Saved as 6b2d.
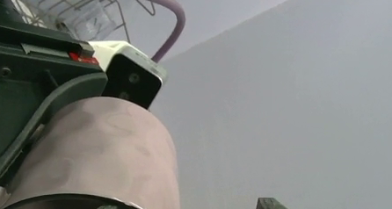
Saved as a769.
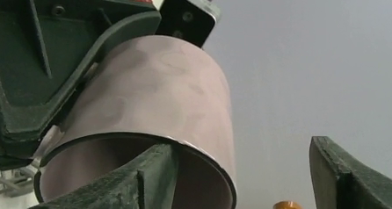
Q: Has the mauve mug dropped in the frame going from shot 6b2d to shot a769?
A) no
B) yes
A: A
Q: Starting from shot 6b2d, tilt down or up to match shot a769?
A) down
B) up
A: A
